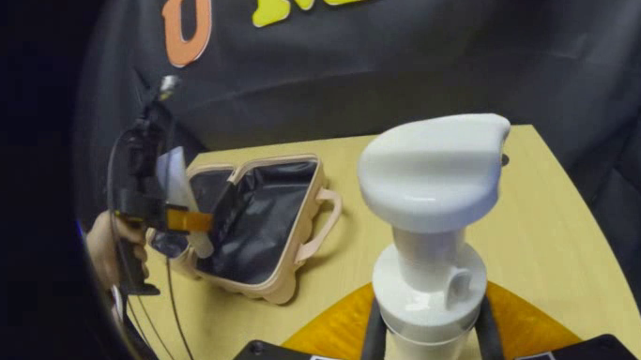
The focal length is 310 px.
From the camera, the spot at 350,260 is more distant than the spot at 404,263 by 37.3 centimetres.
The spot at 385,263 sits 10.9 centimetres from the camera.
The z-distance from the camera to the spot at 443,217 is 6.3 centimetres.
